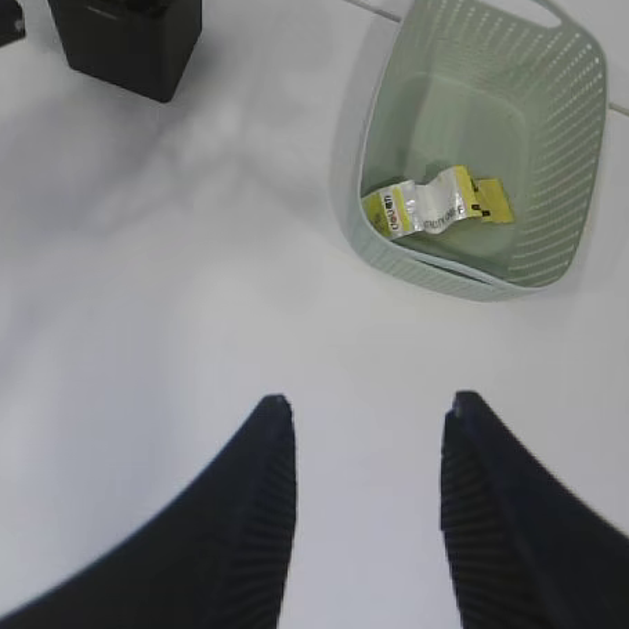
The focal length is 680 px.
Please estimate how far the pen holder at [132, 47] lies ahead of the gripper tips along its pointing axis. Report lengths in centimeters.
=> 35.8 centimeters.
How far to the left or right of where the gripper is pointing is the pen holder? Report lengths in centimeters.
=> 14.2 centimeters left.
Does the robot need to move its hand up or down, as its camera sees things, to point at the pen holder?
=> Up.
